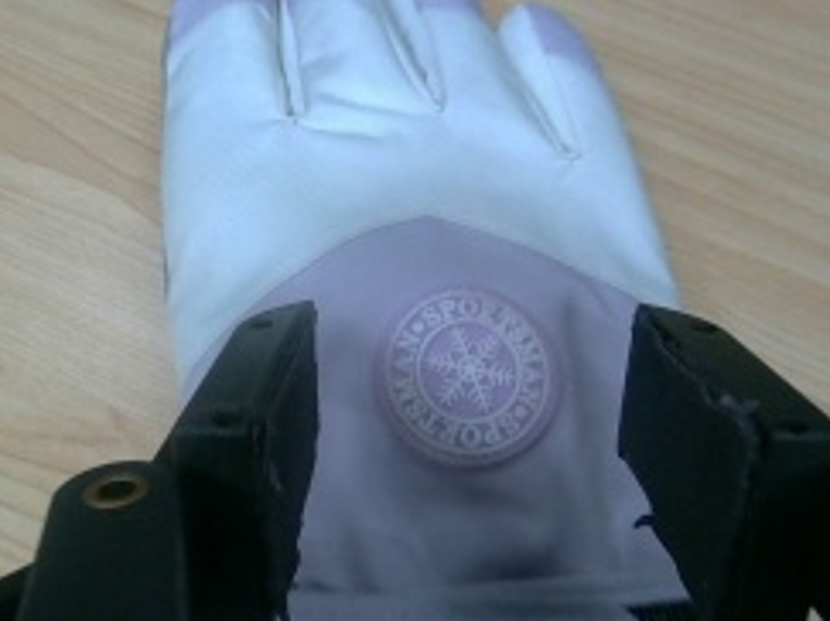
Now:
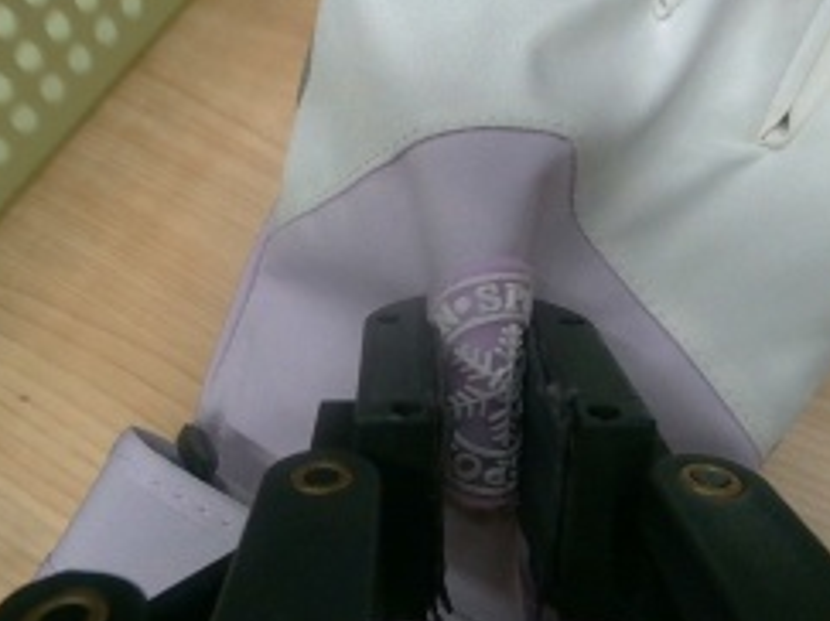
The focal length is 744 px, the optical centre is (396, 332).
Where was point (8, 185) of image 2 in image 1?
out of view
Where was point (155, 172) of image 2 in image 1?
out of view
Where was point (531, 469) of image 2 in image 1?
on the gripper
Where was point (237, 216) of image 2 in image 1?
out of view
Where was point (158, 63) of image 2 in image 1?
out of view
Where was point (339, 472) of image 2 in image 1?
on the gripper
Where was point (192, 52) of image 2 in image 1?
out of view
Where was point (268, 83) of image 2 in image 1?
out of view
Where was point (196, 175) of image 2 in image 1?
out of view
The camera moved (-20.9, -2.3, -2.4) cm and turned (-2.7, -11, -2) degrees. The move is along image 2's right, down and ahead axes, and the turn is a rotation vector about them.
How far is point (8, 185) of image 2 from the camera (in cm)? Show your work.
Match in image 1: out of view, so can't triangulate
Depth by eye ~ 26.2 cm
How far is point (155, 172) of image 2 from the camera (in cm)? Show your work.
Match in image 1: out of view, so can't triangulate
Depth by eye ~ 26.6 cm
